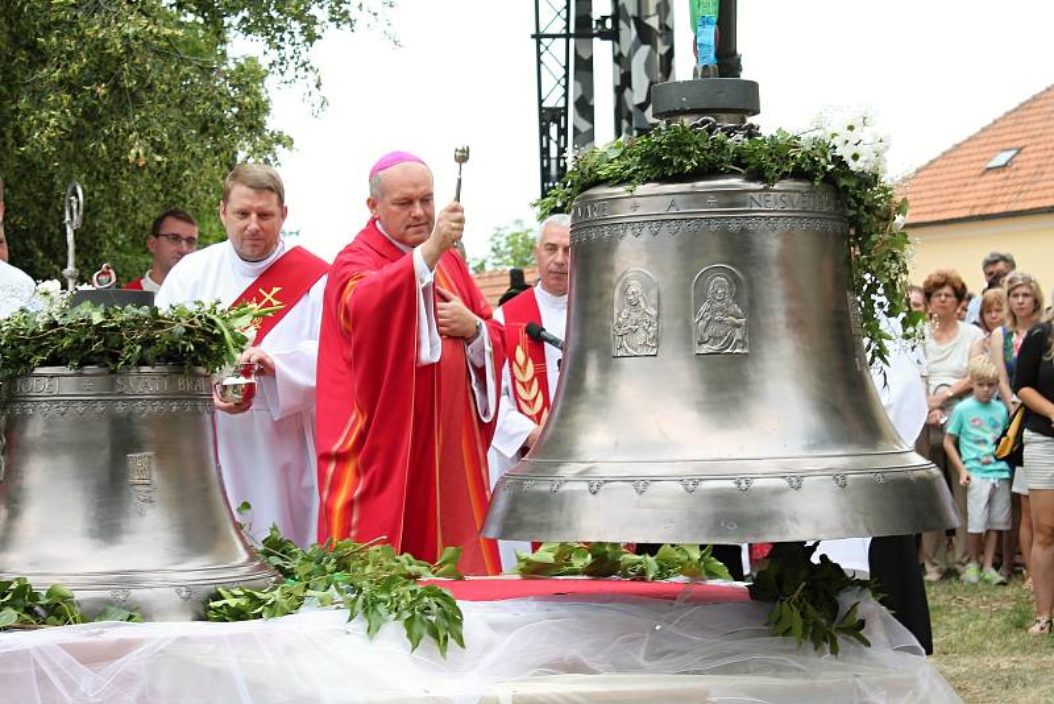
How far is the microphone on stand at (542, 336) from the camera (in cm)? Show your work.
Endpoints: (526, 325), (562, 349)
Actual size ≈ 19.9 cm
Size in the image = √((562 − 526)² + (349 − 325)²) = 43 px
Focal length ≈ 2980 px
Depth = focal length × actual size / size in the image = 2980 × 19.9 / 43 = 1379.1 cm
